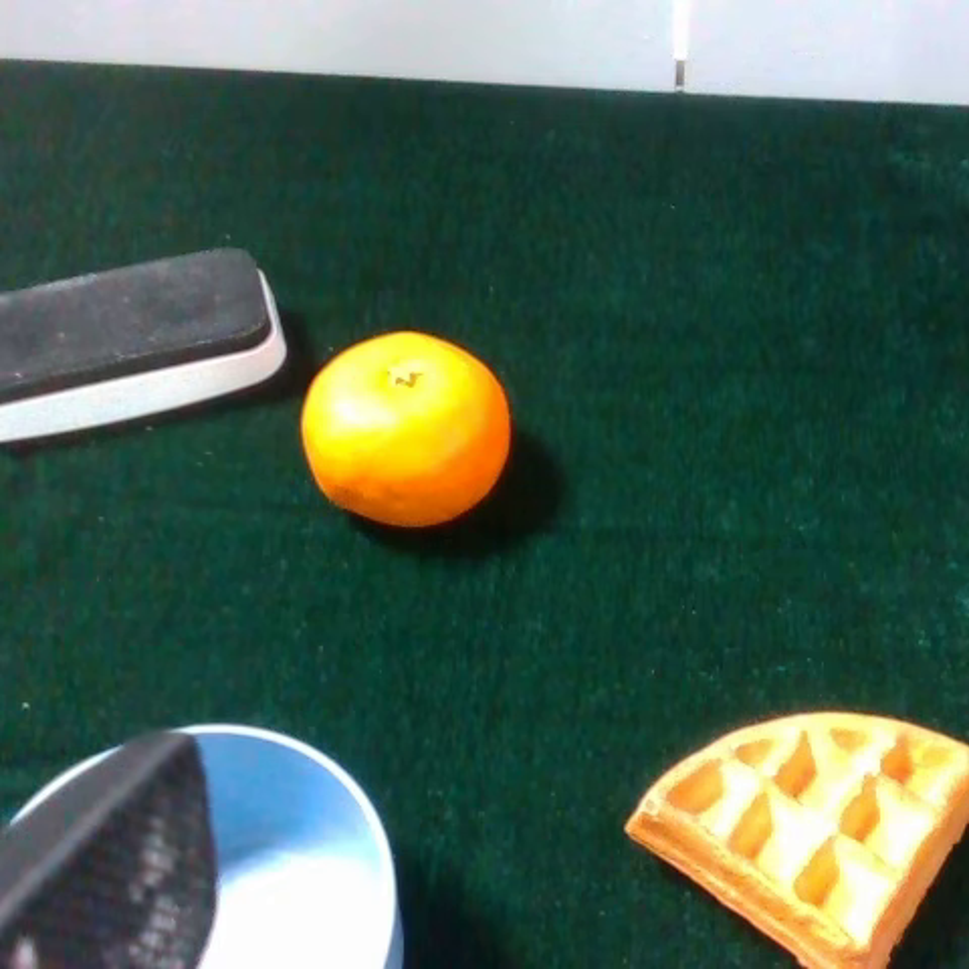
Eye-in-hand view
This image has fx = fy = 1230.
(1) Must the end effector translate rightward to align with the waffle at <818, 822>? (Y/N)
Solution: Y
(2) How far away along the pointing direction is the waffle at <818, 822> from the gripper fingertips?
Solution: 19.5 centimeters forward.
